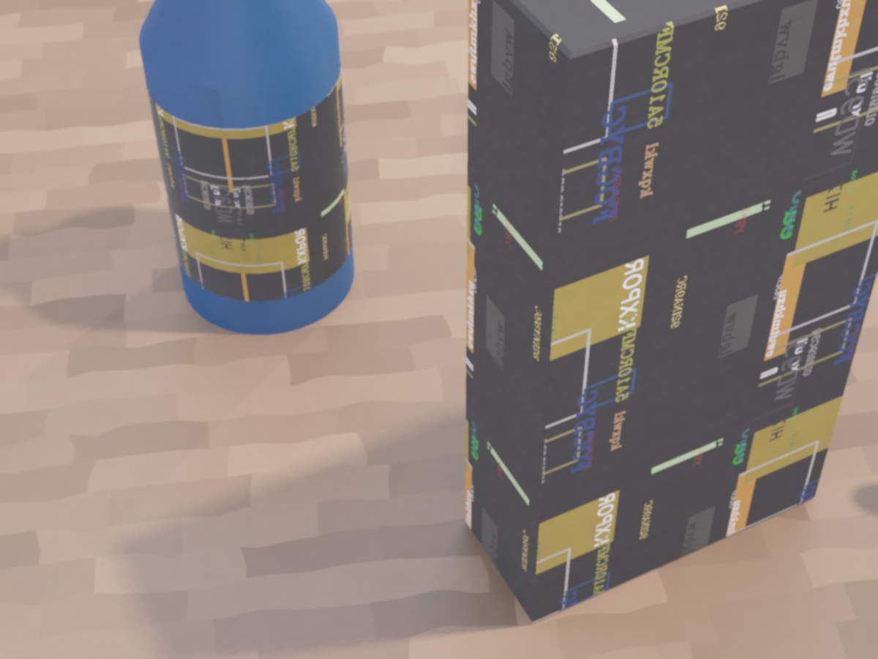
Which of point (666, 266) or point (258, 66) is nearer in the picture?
point (666, 266)

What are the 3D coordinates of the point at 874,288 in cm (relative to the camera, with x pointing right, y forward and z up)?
(14.4, 47.4, 1.3)

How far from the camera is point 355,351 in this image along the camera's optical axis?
0.46 meters

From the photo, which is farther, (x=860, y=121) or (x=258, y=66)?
(x=258, y=66)

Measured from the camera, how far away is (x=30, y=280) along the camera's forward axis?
480 mm

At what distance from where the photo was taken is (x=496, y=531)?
1.259ft

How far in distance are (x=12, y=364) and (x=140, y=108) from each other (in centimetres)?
13.8

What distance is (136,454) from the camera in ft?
1.40

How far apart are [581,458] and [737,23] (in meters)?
0.12

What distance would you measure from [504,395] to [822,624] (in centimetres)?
11.3

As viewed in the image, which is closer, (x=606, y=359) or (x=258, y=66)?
(x=606, y=359)

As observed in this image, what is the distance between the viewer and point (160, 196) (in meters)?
0.51

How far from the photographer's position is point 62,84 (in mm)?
561

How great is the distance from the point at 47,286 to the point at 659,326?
23.9 cm

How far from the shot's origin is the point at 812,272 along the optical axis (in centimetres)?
33.7

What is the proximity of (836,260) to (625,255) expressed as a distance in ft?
0.22

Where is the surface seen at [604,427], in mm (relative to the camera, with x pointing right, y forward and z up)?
(39, 337, -23)

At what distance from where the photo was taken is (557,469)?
0.34m

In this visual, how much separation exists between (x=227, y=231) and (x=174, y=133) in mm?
35

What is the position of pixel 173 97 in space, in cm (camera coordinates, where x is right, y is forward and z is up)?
(-7.5, 40.3, 6.5)

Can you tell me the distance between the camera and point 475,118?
30.4 centimetres
